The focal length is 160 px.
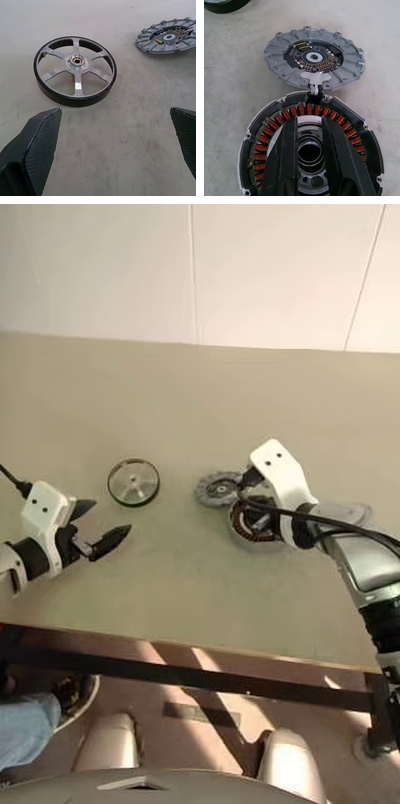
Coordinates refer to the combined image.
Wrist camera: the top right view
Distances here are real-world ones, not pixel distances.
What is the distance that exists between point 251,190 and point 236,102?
73mm

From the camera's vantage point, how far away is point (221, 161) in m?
0.119

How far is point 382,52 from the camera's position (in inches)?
7.22

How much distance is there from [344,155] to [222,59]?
0.473ft

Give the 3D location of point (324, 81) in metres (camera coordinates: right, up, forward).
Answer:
(0.016, 0.013, 0.125)

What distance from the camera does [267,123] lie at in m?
0.114

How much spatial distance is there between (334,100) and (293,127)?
0.156 feet

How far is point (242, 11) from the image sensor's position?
186mm

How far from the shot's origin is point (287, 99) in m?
0.120

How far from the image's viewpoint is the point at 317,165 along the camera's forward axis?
0.338 feet

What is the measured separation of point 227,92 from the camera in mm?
141

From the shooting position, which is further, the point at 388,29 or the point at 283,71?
the point at 388,29

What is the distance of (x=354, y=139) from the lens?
0.378 feet

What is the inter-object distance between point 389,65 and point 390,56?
0.045 ft

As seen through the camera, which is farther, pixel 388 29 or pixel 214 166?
pixel 388 29

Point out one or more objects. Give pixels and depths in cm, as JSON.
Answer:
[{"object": "lid", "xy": [313, 57], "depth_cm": 14.9}, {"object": "housing", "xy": [265, 142], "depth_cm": 10.9}]

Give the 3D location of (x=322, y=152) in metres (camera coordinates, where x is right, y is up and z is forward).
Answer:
(0.013, -0.035, 0.102)

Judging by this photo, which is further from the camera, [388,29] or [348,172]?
[388,29]
